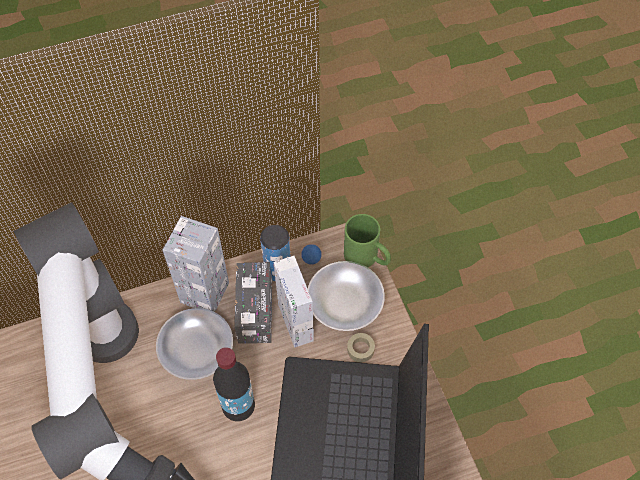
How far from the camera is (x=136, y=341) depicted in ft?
5.197

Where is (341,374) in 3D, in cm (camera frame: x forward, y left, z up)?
(154.1, -3.9, -24.5)

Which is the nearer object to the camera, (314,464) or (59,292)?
(59,292)

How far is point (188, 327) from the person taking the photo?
159.5 cm

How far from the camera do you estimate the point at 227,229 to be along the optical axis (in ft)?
7.111

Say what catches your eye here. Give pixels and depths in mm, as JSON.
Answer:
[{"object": "mug", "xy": [364, 233], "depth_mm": 1670}]

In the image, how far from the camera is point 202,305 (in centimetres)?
159.4

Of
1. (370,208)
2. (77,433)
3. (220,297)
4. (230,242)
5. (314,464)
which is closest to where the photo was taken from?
(77,433)

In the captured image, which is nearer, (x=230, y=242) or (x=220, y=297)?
(x=220, y=297)

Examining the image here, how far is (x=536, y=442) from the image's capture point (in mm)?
2221

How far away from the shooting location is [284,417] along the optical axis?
4.925ft

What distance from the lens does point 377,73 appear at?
2.855 meters

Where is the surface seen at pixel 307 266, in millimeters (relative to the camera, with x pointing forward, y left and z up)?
(1667, 25, -52)

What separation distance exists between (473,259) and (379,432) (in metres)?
1.104

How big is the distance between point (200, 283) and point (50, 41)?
1.772 metres

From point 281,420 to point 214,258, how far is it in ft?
1.019

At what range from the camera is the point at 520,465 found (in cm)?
219.1

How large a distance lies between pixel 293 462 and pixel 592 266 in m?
1.360
